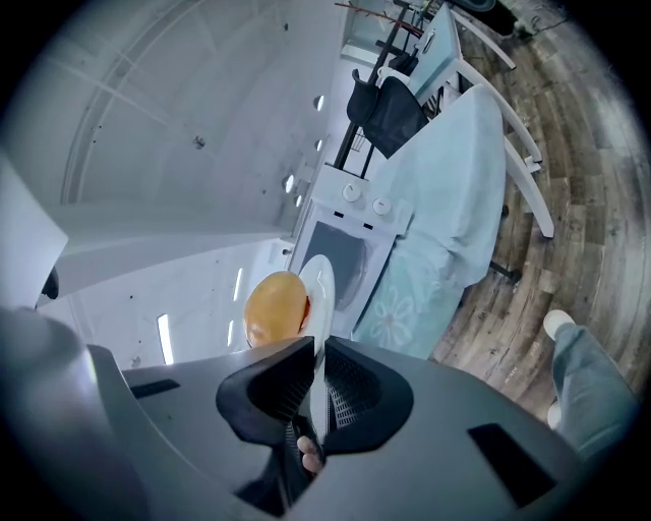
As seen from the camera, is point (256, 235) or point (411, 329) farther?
point (256, 235)

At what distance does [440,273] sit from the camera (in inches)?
9.06

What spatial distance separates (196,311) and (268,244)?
9.949ft

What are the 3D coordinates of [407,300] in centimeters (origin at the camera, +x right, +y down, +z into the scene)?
(17.1, 8.1, 28.9)

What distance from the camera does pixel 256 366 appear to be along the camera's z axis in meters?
0.062

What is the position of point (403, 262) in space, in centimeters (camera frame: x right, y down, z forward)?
(18.8, 0.1, 34.4)

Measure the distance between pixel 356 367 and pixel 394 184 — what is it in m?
0.623

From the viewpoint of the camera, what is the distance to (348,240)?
39.2 cm

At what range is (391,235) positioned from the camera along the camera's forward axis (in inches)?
15.00

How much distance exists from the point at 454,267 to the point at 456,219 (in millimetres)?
85

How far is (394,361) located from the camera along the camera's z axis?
0.218 ft

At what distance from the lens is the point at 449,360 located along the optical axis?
2.232ft

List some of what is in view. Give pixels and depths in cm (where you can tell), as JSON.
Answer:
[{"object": "microwave", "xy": [341, 255], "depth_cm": 40.5}, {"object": "plate", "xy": [320, 289]}, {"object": "bun", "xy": [276, 305], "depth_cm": 14.4}]

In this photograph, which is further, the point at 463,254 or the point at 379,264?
the point at 379,264

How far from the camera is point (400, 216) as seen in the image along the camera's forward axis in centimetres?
34.0

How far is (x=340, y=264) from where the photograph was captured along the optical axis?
16.20 inches

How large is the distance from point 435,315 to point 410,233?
0.199 meters

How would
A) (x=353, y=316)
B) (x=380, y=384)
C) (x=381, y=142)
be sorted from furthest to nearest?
(x=381, y=142), (x=353, y=316), (x=380, y=384)
